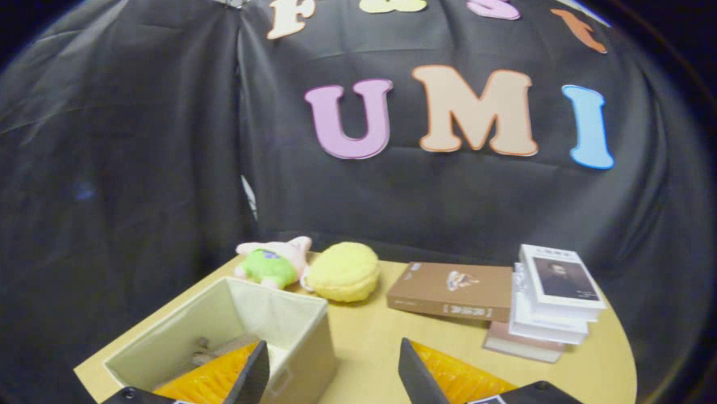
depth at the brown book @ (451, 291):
49.3 cm
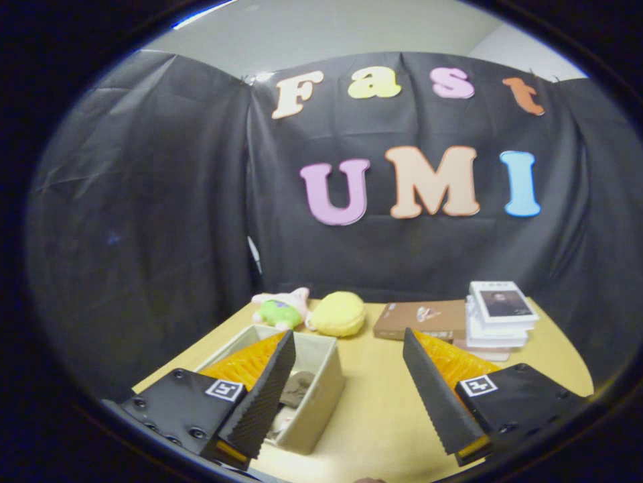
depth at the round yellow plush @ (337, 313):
58.0 cm
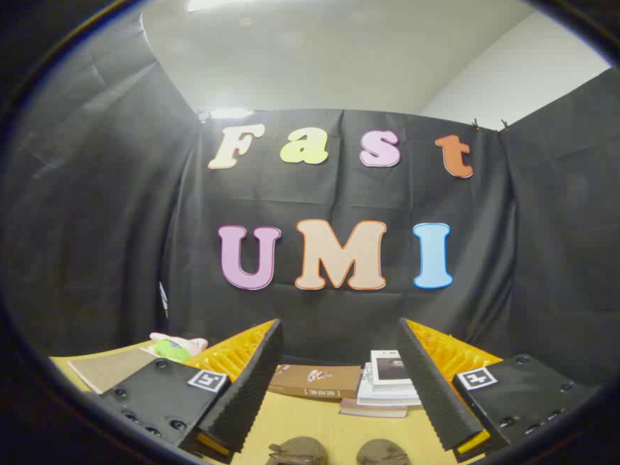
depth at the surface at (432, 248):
85.4 cm
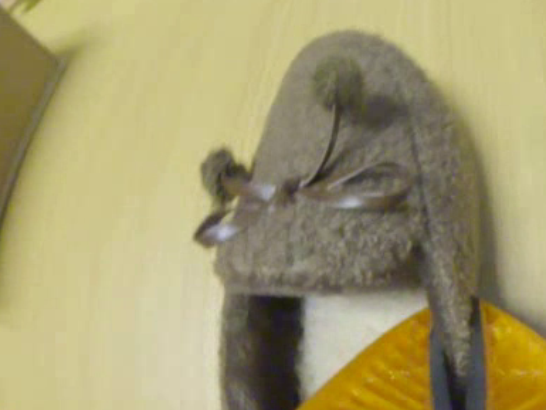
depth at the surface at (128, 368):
26.7 cm
